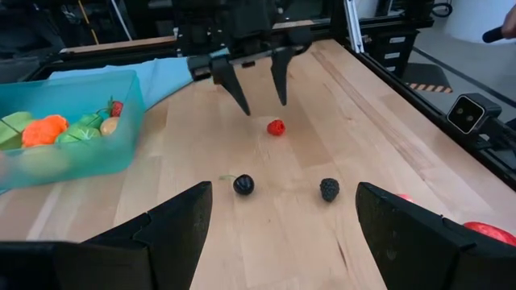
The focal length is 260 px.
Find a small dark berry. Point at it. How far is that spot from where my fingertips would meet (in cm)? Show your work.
Where the fingertips would meet: at (284, 193), depth ≈ 11.0 cm
Small dark berry: at (328, 186), depth ≈ 29.6 cm
Forward = object depth - fingertip depth = 29.6 - 11.0 = 18.6 cm
Right of the fingertips ≈ 6.7 cm
Down from the fingertips ≈ 2.5 cm
Total distance = √(forward² + right² + down²) = √(18.6² + 6.7² + 2.5²) = 19.9 cm
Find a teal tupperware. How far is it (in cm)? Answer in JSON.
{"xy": [70, 97], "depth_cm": 44.9}
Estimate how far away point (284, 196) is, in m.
0.312
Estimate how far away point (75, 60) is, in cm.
62.3
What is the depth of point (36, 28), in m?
2.221
